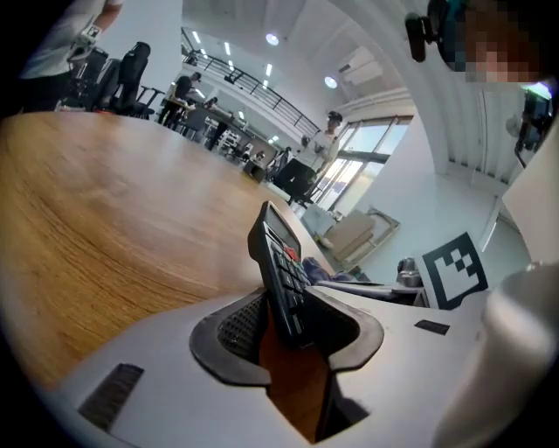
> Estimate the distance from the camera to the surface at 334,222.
around 2.53 m
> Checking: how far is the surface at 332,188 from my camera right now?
around 4.06 m
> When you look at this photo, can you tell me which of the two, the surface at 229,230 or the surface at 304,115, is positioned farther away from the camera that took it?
the surface at 304,115
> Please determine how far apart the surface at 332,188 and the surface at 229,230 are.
around 4.35 m
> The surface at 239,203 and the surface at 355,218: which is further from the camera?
the surface at 355,218
